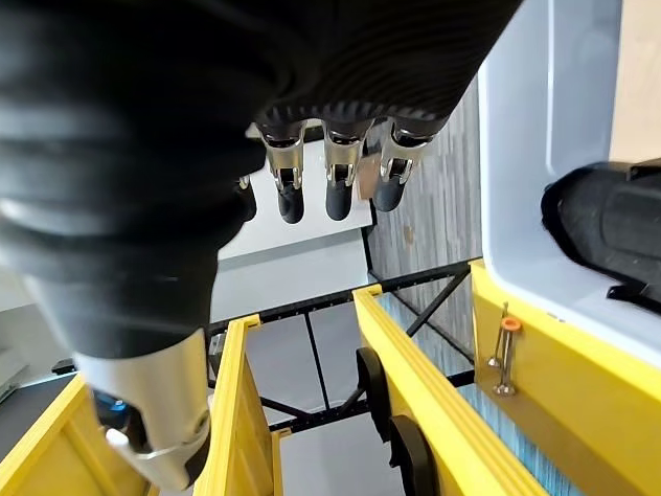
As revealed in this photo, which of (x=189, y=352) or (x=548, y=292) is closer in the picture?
(x=189, y=352)

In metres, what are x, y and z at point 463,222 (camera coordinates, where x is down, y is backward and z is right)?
(-0.078, -1.050, 0.411)

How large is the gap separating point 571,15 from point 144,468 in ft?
1.23

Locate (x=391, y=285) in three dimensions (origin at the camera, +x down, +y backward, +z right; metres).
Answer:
(0.088, -0.776, 0.143)

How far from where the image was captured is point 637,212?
0.25 meters

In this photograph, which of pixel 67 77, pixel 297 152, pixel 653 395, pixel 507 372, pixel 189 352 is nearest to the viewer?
pixel 67 77

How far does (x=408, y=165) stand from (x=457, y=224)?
1.00 meters

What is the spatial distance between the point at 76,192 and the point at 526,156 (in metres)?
0.34

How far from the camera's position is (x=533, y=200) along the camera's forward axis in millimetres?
319

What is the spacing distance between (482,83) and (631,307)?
0.20 m

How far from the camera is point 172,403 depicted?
6.6cm

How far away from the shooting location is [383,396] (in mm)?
627

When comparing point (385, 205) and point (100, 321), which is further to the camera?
point (385, 205)

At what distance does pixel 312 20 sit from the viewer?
0.05m

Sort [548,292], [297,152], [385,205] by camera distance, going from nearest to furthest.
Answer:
[297,152] → [385,205] → [548,292]

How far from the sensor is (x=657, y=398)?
0.47 metres

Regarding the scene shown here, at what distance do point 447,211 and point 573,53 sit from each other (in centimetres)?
87.7

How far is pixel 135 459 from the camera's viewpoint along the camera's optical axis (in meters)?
0.07

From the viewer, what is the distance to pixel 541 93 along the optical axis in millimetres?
287

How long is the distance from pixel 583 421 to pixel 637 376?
0.15m

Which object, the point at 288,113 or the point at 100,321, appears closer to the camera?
the point at 100,321

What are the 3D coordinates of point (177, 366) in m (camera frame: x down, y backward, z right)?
(0.024, -0.064, -0.031)

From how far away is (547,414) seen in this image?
25.67 inches
